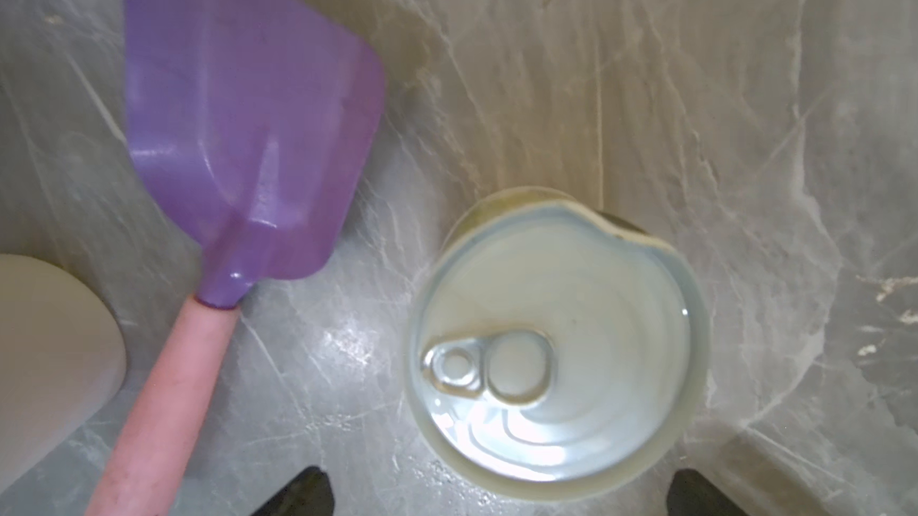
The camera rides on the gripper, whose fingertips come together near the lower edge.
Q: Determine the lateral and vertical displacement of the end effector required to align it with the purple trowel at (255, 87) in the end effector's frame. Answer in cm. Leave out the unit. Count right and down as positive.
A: [-7.4, -9.0]
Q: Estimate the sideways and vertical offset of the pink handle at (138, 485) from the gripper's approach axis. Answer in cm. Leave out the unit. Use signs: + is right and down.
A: [-13.4, 3.5]
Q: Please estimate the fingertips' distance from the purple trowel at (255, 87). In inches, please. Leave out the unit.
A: 5.2
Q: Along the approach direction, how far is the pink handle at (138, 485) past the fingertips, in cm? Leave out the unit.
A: 2.6
